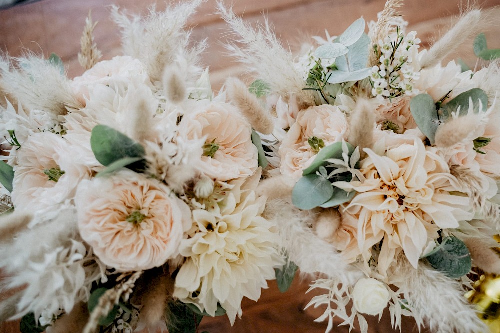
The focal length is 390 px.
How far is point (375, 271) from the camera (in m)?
0.326
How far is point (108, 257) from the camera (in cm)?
26.6
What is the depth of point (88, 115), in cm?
31.0
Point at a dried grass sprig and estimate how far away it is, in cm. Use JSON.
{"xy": [453, 38], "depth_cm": 31.4}
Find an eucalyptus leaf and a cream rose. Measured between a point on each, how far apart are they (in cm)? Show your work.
Eucalyptus leaf: at (326, 156), depth: about 29.9 cm
Cream rose: at (130, 220), depth: about 27.3 cm
Gap in the image plane: about 14.8 cm
Depth gap = 29.9 - 27.3 = 2.6 cm
Straight-line distance = sqrt(gap in the image plane^2 + depth gap^2) = sqrt(14.8^2 + 2.6^2) = 15.0 cm
